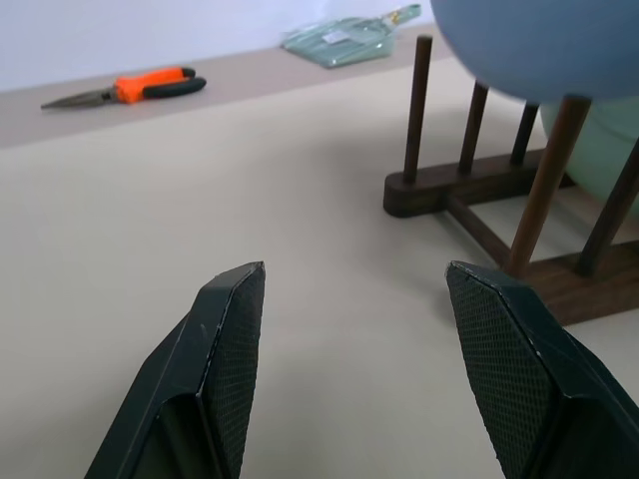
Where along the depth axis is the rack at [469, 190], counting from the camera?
24.3 centimetres
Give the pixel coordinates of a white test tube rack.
Not found
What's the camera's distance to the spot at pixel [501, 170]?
24.6 centimetres
